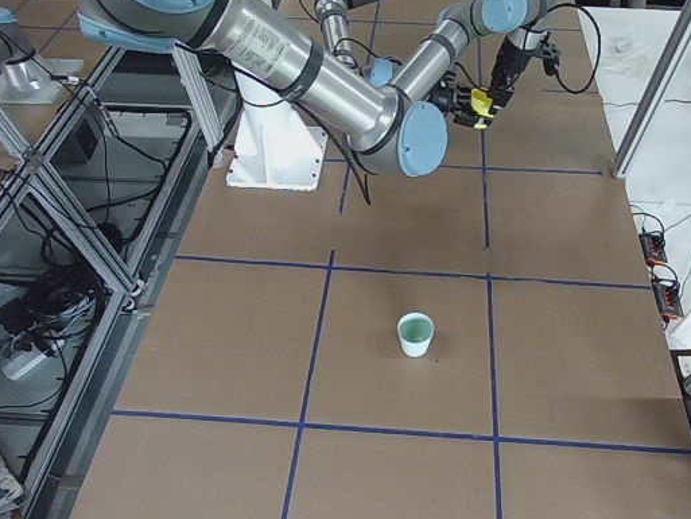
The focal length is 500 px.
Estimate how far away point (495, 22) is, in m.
0.97
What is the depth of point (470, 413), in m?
1.04
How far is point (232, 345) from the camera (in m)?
1.13
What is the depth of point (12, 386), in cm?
185.0
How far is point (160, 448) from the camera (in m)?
1.00
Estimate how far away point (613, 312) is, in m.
1.18
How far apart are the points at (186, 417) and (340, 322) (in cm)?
37.9
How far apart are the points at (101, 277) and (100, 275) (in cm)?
0.8
